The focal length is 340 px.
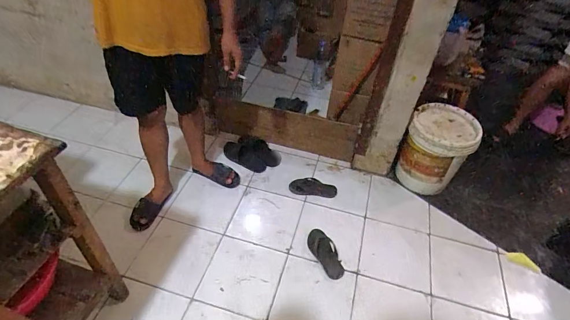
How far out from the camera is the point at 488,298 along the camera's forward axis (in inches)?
53.02

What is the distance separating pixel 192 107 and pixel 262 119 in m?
0.41

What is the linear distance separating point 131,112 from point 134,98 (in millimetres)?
72

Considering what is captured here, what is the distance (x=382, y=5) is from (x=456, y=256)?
1.10m

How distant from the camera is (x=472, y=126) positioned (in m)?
1.52

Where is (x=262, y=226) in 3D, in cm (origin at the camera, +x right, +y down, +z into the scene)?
(-10.2, 30.5, 154.9)

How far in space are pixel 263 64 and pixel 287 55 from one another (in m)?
0.23

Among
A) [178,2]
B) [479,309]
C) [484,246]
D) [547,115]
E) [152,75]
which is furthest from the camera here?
[547,115]

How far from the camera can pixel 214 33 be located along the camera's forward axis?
114.6cm

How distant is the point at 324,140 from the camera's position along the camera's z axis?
1816 millimetres

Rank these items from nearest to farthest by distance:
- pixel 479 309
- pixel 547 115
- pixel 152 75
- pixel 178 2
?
pixel 178 2
pixel 152 75
pixel 479 309
pixel 547 115

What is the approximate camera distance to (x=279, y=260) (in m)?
1.41

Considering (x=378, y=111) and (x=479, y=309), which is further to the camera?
(x=378, y=111)

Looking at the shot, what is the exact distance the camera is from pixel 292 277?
1.35 meters

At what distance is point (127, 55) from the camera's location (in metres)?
1.10

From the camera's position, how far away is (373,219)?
5.306 ft

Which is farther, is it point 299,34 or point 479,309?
point 299,34

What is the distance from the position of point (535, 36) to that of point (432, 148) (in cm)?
97.6

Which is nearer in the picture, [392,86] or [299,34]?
[392,86]

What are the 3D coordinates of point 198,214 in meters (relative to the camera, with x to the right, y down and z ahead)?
(-0.397, 0.248, 1.558)

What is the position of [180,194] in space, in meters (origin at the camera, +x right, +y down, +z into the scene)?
(-0.490, 0.163, 1.583)

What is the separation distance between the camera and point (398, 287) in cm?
137.8

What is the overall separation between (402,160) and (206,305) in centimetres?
108.8
